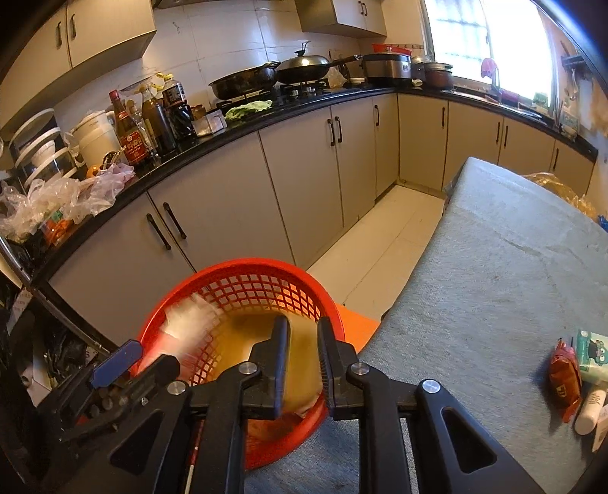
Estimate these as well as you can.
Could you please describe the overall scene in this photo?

This is a kitchen with pale cabinets, a dark countertop running along the walls and a bright window at the back. Pans, bottles and plastic bags sit on the counter, and a grey-topped table is on the right. A robotic gripper is in the foreground, in front of a red plastic basket with blurry items in it.

I need the depth offset of the bag @ (190, 319) relative to the spot at pixel (237, 383), please. Answer in a sentence.

The additional distance from the camera to the bag @ (190, 319), beyond the spot at pixel (237, 383), is 0.172 m.

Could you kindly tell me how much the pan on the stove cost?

I'm sorry, but I can't tell the price of the pan from a photo.

Say which is more distant from the camera: the basket @ (243, 274) or the grey-clothed table @ (494, 285). Answer in a sentence.

When the basket @ (243, 274) and the grey-clothed table @ (494, 285) are compared by camera distance, the farther is the basket.

The spot at pixel (290, 243) and the spot at pixel (252, 241): which of them is farther from the lens? Answer in a sentence.

In this photo, of the spot at pixel (290, 243) and the spot at pixel (252, 241), the more distant one is the spot at pixel (290, 243).

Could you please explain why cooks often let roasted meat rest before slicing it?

Resting helps the meat hold on to more of its juices when it is cut.

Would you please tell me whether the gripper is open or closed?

The gripper is open, with a gap between its two black fingers.

